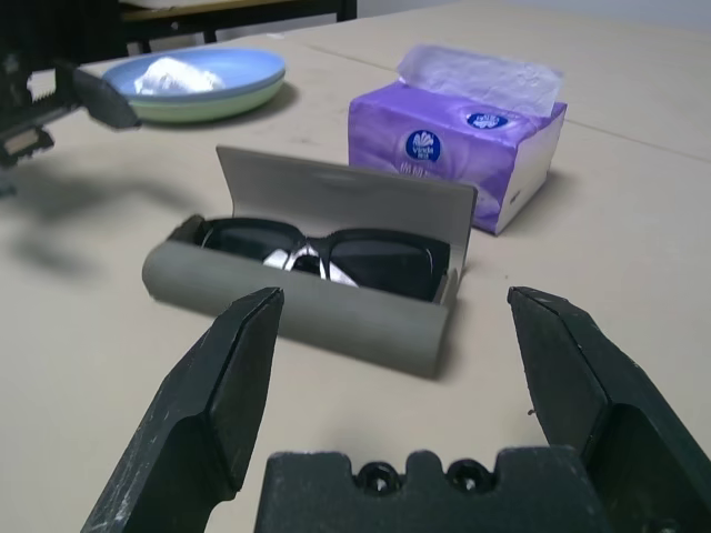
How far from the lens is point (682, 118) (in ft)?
1.501

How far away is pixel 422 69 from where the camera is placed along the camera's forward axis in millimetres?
305

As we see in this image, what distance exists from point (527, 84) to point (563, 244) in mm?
102

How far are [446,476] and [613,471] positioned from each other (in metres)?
0.041

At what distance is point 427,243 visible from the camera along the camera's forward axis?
22.7 centimetres

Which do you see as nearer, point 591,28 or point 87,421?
point 87,421

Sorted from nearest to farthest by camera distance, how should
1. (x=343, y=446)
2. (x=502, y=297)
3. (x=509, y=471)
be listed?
(x=509, y=471) < (x=343, y=446) < (x=502, y=297)

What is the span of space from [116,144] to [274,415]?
12.81 inches

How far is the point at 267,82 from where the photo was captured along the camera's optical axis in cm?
43.8

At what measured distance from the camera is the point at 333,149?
382 mm

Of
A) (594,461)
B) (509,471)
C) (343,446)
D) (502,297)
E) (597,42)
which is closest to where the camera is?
(509,471)

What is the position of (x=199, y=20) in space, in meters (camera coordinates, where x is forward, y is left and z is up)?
(1.110, 0.390, 0.635)

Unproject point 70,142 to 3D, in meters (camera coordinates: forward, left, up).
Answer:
(0.391, 0.254, 0.113)

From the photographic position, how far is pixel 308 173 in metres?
0.251

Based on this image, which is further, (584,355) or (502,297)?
(502,297)

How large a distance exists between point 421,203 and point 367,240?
1.43 inches

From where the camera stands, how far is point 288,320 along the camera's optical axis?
20.5cm

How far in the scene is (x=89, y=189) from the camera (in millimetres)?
324

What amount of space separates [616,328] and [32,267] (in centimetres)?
31.8

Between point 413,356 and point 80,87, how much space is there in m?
0.251

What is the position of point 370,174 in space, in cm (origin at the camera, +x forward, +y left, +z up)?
(23.6, -1.0, 5.0)

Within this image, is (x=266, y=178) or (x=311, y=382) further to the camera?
(x=266, y=178)

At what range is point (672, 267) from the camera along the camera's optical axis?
255mm
